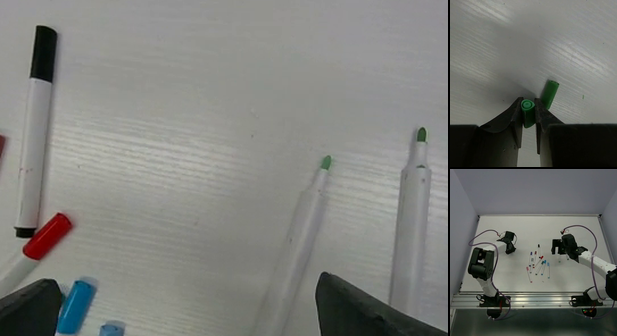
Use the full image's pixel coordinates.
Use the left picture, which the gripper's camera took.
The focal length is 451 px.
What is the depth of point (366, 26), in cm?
22.9
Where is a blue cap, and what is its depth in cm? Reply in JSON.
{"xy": [75, 306], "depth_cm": 25.8}
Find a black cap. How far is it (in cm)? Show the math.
Position in the image: (44, 54)
Endpoints: (41, 80), (47, 27)
Span in the image = sqrt((47 - 41)^2 + (80 - 27)^2) = 53 px
Actual span ≈ 3.0 cm
Depth = focal length * actual span / span in the image = 451 * 3.0 / 53 = 25.5 cm
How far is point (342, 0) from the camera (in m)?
0.23
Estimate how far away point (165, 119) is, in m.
0.25
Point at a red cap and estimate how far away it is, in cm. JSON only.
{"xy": [48, 235], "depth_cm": 25.8}
